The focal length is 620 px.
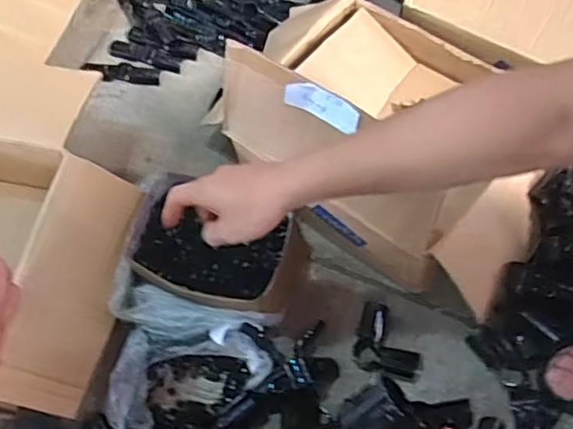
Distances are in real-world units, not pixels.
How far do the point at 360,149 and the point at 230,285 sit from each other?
359 millimetres

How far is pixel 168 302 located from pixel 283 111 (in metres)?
0.281

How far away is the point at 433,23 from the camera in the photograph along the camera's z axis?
0.826 meters

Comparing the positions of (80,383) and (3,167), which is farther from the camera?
(3,167)

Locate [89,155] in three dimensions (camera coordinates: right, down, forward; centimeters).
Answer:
(-30.0, -9.1, 96.0)

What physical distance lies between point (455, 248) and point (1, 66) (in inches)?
26.38

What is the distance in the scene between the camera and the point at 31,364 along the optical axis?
732mm

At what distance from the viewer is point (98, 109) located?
0.994m

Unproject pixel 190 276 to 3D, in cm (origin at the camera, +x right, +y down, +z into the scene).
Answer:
(-12.4, 8.1, 80.7)

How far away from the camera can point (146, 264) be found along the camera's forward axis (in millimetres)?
801

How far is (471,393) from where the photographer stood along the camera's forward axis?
29.87 inches

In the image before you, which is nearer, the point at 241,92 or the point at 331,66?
the point at 241,92

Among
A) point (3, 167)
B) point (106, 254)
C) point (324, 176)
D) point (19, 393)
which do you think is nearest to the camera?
point (324, 176)

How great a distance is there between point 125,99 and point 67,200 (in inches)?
10.93

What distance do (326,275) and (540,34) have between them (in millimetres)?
424

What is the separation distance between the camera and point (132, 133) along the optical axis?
97.2 centimetres

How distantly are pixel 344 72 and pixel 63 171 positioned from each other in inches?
15.34

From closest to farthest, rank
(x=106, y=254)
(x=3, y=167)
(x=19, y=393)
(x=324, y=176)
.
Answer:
(x=324, y=176) < (x=19, y=393) < (x=106, y=254) < (x=3, y=167)

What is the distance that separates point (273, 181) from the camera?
0.537 metres

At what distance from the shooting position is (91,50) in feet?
3.420

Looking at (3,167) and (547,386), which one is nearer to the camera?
(547,386)

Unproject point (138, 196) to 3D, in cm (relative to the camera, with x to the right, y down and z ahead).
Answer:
(-19.8, -2.5, 84.0)

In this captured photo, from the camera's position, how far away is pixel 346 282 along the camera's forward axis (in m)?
0.830
